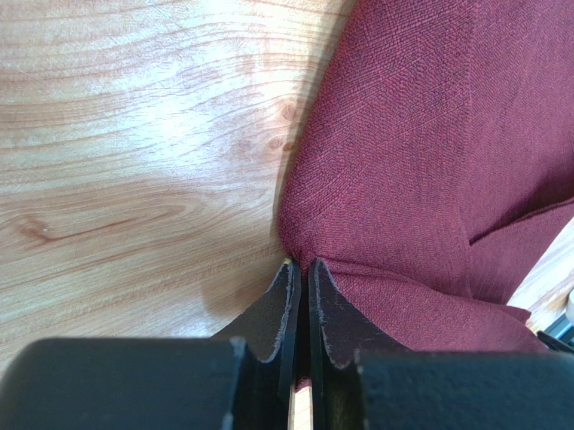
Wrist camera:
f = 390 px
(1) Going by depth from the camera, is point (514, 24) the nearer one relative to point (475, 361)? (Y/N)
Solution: N
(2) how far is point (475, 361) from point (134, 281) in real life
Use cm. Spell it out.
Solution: Eleven centimetres
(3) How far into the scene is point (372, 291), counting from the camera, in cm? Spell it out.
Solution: Seventeen centimetres
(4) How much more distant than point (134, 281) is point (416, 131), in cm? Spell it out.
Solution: Four centimetres
